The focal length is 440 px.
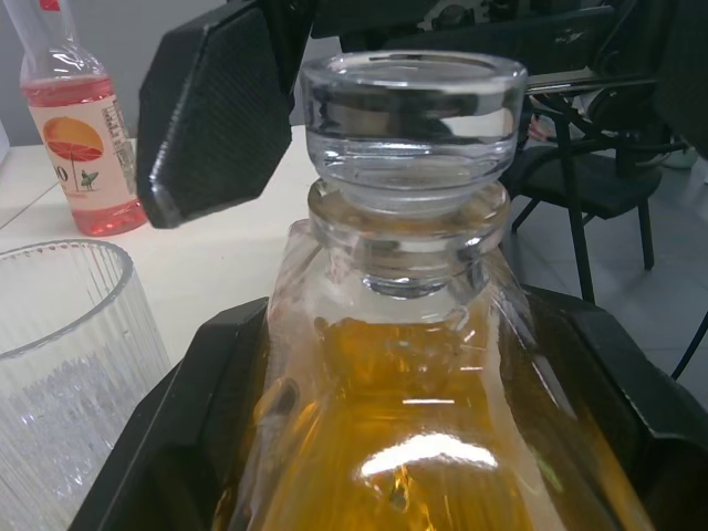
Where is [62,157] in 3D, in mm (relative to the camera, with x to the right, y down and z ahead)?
(-229, -84, 344)

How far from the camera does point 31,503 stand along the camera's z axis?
0.14 m

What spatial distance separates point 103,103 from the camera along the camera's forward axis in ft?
1.12

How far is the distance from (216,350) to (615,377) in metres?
0.06

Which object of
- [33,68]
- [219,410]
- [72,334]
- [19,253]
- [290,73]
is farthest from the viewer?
[33,68]

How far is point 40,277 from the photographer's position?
0.16 m

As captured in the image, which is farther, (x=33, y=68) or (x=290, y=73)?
(x=33, y=68)

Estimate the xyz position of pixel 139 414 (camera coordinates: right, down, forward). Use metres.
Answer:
(-0.030, 0.021, 0.062)

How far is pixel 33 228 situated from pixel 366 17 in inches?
15.97

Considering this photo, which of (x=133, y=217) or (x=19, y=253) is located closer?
(x=19, y=253)

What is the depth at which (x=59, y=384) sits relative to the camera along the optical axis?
121 mm

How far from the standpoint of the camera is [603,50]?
0.300 ft

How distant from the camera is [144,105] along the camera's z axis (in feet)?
0.20

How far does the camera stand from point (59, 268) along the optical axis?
6.39 inches

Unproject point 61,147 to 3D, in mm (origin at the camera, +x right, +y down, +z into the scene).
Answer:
(-227, -90, 339)

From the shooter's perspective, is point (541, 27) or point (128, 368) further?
point (128, 368)

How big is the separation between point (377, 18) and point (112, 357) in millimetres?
120

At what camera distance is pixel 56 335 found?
116 mm

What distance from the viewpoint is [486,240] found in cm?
7.5

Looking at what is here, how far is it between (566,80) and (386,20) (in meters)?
0.05

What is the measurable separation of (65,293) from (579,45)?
0.18 m

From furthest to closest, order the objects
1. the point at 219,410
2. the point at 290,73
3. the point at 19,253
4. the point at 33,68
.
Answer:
1. the point at 33,68
2. the point at 19,253
3. the point at 290,73
4. the point at 219,410
